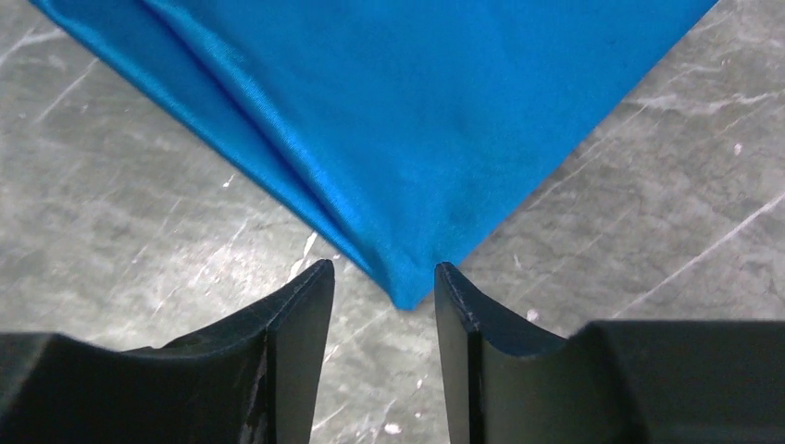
fingertip-to-bright blue cloth napkin located at (399, 110) lateral offset (inches; positive means right) = 0.2
the bright blue cloth napkin located at (399, 110) forward distance from tips along the gripper's axis (inches) = 3.1
